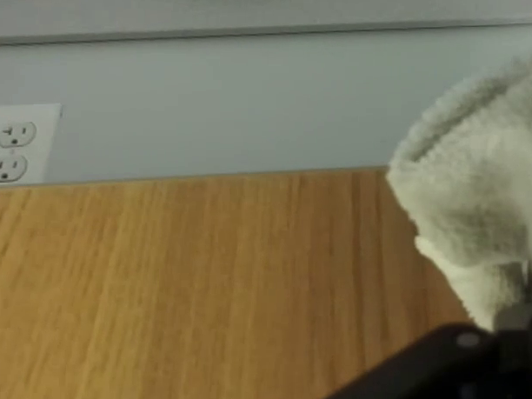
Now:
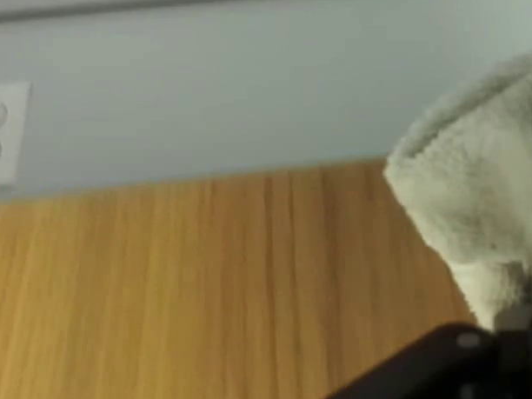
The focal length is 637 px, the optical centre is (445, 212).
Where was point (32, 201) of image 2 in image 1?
[122, 181]
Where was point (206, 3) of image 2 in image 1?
[239, 38]
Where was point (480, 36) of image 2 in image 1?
hidden
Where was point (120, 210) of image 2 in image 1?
[209, 195]
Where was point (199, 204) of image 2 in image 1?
[287, 193]
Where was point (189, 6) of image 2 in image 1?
[223, 40]
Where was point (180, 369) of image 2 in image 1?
[267, 349]
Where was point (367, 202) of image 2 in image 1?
hidden
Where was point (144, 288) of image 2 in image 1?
[232, 269]
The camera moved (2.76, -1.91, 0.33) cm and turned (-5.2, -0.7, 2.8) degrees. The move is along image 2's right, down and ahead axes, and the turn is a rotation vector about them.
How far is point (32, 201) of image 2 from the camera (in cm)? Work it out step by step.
In image 1: (122, 181)
Lens distortion: small
Without the rotation = (122, 181) rotated by (5.2, 0.7, -2.8) degrees = (127, 139)
Shift in x = 127 - 32 = 95 px
Pixels from centre = 127 - 445 = -318 px
Depth = (focal length * move right - pixels from centre * move ahead) / shift = (637 * 2.76 - (-318) * 0.33) / 95 = (1758.12 - (-104.94)) / 95 = 1863.06 / 95 = 19.6 cm
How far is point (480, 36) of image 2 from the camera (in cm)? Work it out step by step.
In image 1: hidden, so can't triangulate
Estimated depth ≈ 67.6 cm
